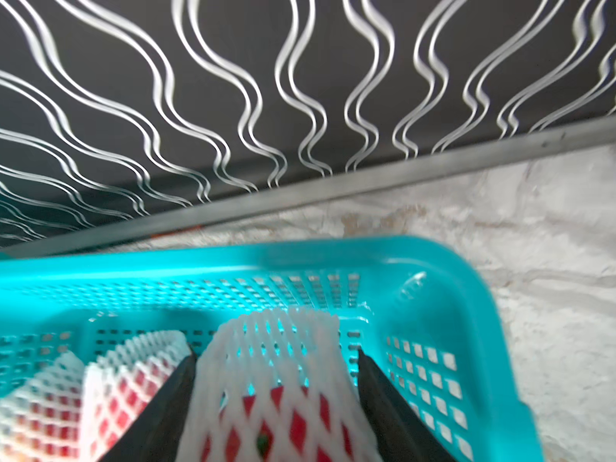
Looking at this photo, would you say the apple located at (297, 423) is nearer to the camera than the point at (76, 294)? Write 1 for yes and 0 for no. 1
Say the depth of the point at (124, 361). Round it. 6in.
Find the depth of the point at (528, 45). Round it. 6in.
